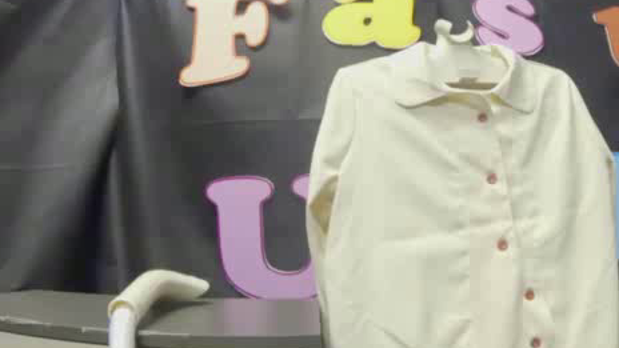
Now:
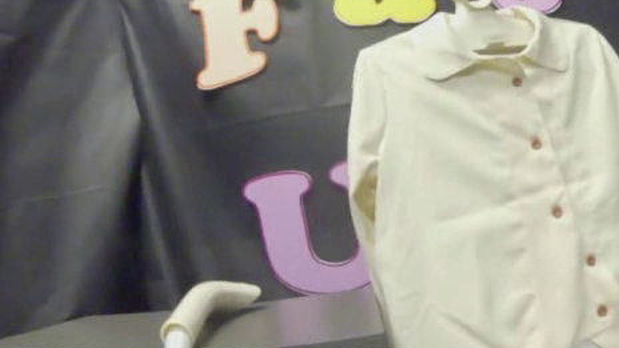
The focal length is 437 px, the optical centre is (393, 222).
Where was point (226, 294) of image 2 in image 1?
[175, 283]
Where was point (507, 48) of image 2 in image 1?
[478, 84]
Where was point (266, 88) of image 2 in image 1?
[244, 93]
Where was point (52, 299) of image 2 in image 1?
[5, 268]
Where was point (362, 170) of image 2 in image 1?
[322, 182]
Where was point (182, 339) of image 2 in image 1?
[127, 316]
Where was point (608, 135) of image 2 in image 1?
[563, 178]
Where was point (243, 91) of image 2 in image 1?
[222, 92]
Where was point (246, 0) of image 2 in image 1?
[240, 4]
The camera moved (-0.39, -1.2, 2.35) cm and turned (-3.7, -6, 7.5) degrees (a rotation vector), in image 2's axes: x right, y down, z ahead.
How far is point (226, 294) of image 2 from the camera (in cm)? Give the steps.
Match in image 1: (175, 283)
Lens distortion: too large to triangulate
Depth by eye ≈ 50.2 cm
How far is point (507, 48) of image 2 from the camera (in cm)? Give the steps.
Match in image 1: (478, 84)
Lens distortion: too large to triangulate
Depth by eye ≈ 58.3 cm
